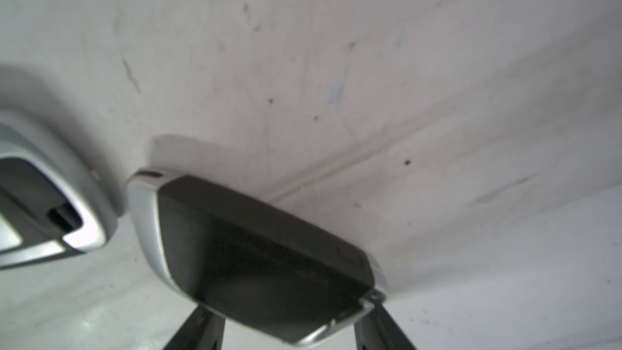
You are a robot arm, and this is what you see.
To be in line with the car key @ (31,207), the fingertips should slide 6.3 centimetres left.
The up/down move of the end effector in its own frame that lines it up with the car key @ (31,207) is 5.4 centimetres up.
